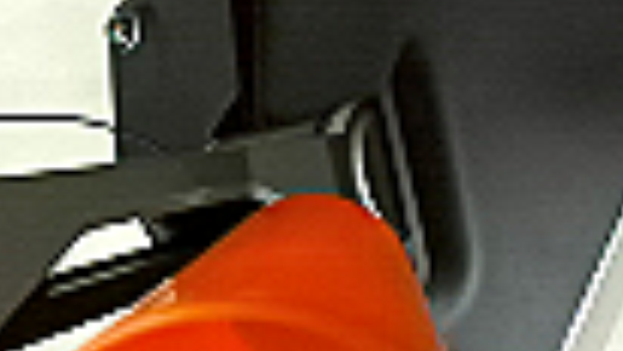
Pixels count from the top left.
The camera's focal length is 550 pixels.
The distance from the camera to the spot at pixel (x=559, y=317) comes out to 16 in.
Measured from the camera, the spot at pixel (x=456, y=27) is 17 in away.
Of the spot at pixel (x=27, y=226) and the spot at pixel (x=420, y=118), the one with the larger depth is the spot at pixel (x=420, y=118).
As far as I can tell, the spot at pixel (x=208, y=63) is 25 in from the camera.
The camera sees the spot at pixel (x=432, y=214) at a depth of 18 in.
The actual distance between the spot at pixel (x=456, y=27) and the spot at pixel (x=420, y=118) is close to 3 in.
